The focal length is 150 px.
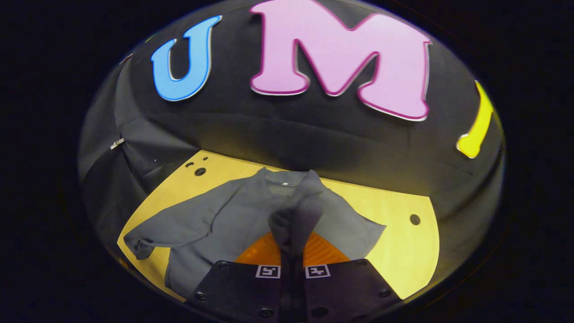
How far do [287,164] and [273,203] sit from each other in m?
0.160

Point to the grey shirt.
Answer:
[224,219]

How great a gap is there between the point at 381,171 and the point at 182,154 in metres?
0.904

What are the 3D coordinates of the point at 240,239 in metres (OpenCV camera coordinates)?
(-0.119, 0.212, 0.306)

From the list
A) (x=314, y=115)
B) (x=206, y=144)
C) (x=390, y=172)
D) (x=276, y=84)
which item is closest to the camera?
(x=276, y=84)

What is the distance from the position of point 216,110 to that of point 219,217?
34.4 cm

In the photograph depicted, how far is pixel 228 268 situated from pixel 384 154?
1.334 ft

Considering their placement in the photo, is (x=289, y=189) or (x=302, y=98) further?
(x=289, y=189)

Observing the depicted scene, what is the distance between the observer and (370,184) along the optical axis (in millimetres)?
449

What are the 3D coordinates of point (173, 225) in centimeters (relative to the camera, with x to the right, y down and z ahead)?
(-35.4, 21.2, 30.0)

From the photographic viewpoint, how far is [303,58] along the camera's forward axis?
0.190m

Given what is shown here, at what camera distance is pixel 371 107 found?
0.760 feet

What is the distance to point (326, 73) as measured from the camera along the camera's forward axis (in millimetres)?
204

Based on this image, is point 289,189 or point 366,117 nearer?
point 366,117

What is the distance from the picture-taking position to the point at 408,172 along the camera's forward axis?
0.340 metres

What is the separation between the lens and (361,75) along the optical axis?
0.608 ft

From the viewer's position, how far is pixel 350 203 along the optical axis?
1.342 feet

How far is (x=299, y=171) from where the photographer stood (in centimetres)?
50.7
